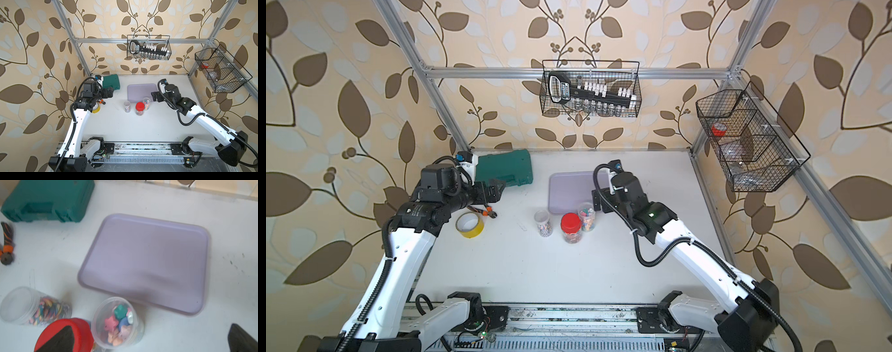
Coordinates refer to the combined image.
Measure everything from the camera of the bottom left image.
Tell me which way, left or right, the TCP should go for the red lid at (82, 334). Left
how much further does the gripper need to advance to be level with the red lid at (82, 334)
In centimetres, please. Approximately 7.9 centimetres
